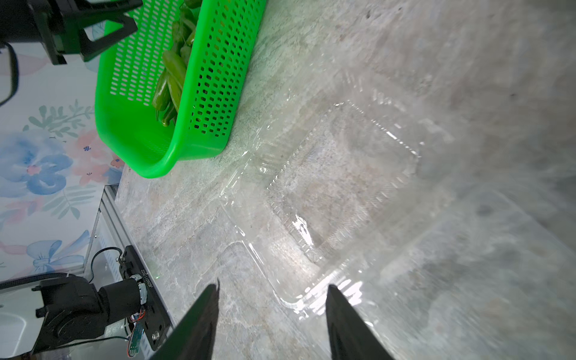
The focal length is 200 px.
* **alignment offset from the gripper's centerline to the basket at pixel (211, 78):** 7.2 cm left, 8.2 cm up
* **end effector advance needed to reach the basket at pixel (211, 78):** 18.2 cm
